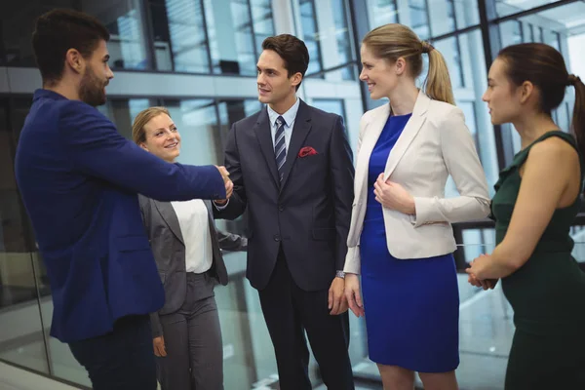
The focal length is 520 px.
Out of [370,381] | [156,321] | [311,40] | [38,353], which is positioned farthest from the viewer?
[311,40]

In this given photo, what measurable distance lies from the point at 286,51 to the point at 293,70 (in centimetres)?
8

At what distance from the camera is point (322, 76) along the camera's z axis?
9906 millimetres

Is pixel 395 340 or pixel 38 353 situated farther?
pixel 38 353

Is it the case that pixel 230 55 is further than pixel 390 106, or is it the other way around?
pixel 230 55

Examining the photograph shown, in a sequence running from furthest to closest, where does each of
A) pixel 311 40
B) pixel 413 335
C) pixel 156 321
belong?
pixel 311 40
pixel 156 321
pixel 413 335

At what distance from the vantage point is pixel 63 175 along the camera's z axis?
1.41m

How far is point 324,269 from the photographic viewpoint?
1.92 metres

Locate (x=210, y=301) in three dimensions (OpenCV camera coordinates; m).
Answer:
(-0.35, 0.45, 2.22)

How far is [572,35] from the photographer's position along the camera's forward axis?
309 inches

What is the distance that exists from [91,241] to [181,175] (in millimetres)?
309

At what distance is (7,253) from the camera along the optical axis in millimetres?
4285

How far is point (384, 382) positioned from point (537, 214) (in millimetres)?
847

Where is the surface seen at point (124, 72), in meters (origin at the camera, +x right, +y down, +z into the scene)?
(-3.03, -2.20, 9.37)

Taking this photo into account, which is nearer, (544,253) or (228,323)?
(544,253)

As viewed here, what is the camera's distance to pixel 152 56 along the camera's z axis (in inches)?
397

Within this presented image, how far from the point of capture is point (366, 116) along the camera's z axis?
1.85m

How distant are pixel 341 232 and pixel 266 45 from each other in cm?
79

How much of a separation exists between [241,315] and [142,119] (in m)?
1.33

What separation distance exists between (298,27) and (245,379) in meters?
8.72

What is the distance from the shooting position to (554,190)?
4.11ft

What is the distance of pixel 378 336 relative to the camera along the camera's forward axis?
176cm

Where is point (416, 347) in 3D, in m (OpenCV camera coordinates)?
(0.40, 0.49, 1.68)
